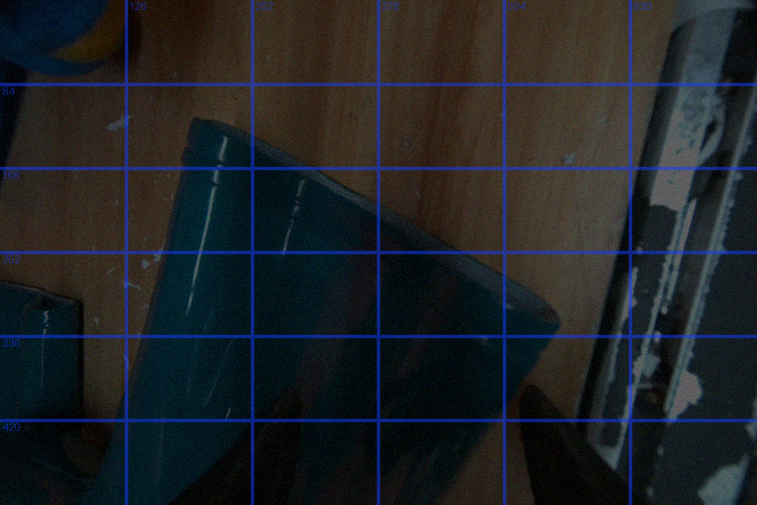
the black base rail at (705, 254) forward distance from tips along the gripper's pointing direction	1.1cm.
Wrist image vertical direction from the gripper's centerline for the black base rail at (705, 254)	Up.
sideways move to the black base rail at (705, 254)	Right 8.7cm.
